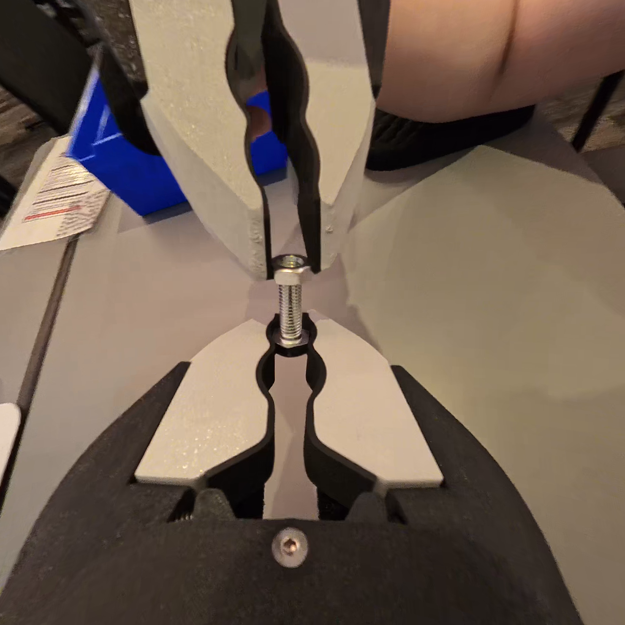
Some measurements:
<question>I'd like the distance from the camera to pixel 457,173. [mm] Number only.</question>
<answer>330</answer>
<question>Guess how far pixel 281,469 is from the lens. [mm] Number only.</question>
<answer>222</answer>
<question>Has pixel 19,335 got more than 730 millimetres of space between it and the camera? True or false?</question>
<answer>False</answer>
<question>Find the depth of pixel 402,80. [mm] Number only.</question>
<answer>258</answer>
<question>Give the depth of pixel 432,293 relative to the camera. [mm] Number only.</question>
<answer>270</answer>
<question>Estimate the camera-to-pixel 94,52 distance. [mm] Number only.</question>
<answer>3005</answer>
